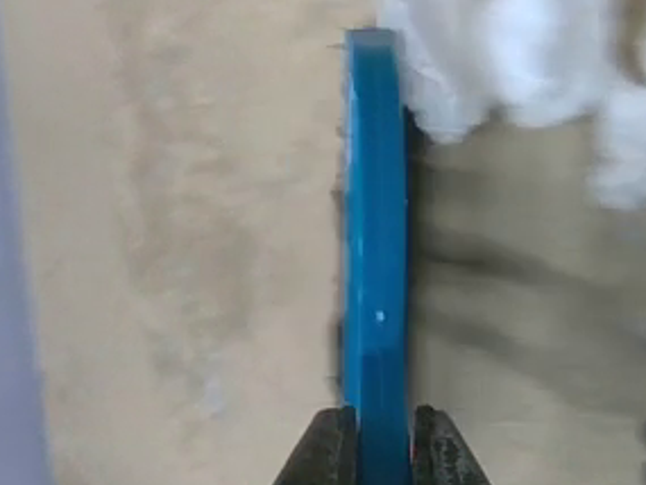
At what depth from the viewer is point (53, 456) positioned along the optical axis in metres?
0.46

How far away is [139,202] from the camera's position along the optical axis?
1.098 ft

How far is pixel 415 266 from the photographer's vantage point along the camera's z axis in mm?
226

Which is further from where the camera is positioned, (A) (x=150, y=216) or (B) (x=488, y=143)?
(A) (x=150, y=216)

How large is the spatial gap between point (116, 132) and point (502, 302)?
17.5cm

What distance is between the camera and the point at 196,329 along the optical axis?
32.0 cm

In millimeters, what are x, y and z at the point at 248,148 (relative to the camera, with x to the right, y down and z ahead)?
(-20, -25, 274)

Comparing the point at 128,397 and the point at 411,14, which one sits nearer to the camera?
the point at 411,14

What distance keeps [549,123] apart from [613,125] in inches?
0.64

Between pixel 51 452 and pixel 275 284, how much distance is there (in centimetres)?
23.4

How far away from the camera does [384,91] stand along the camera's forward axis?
16.4cm

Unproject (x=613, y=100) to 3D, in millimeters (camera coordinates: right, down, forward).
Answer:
(51, -25, 170)

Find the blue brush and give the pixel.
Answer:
[372, 257]

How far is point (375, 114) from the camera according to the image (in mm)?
163

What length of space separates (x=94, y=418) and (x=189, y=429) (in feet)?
0.28

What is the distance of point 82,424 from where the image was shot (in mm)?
420

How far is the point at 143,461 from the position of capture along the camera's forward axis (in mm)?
376

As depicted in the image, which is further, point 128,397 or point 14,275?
point 14,275
